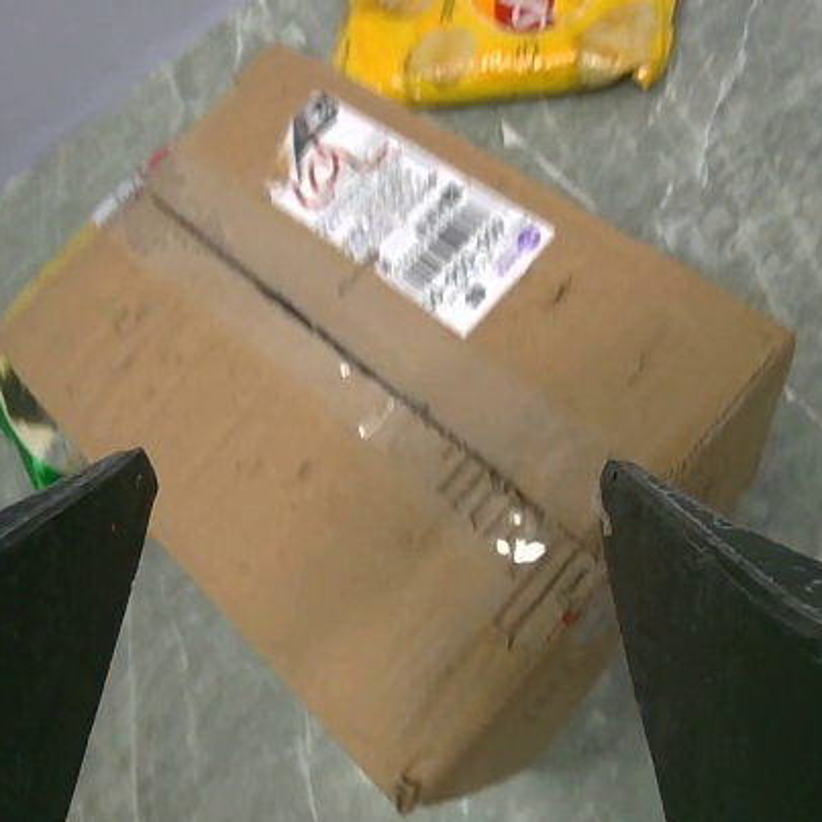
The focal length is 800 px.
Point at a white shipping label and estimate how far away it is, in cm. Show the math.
Pixel: (449, 241)
Opposite edges: (363, 262), (438, 157)
Apparent size = sqrt((438 - 363)^2 + (262 - 157)^2) = 129 px
True size ≈ 5.1 cm
Depth = focal length * true size / apparent size = 800 * 5.1 / 129 = 31.6 cm
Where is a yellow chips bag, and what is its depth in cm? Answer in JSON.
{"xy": [553, 7], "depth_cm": 53.2}
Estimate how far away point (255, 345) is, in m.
0.294
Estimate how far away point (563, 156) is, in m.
0.516
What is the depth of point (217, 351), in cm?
29.9
